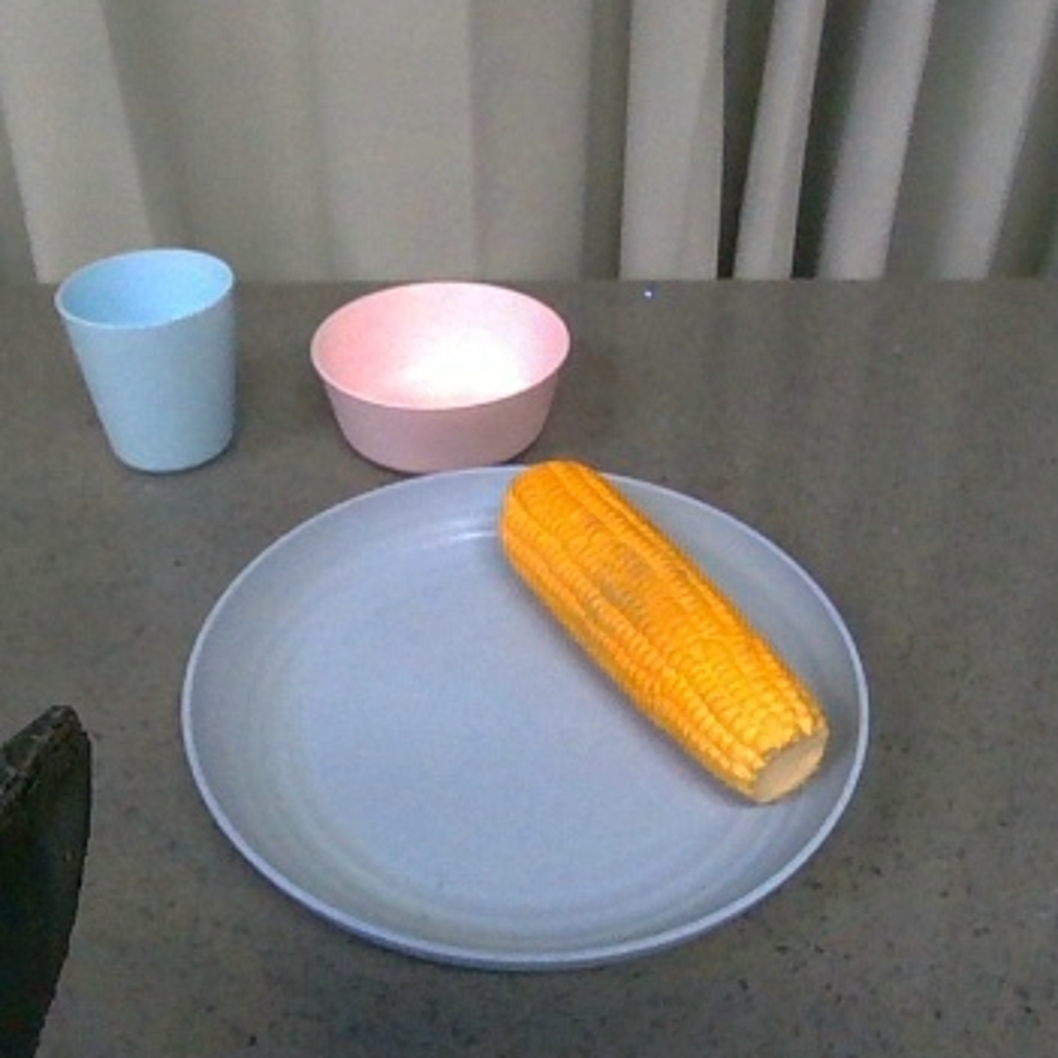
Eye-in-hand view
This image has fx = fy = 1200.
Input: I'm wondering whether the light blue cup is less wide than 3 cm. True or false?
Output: false
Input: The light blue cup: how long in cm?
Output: 10.5 cm
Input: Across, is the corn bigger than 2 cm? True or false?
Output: true
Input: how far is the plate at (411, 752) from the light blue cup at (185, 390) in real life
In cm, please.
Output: 21.3 cm
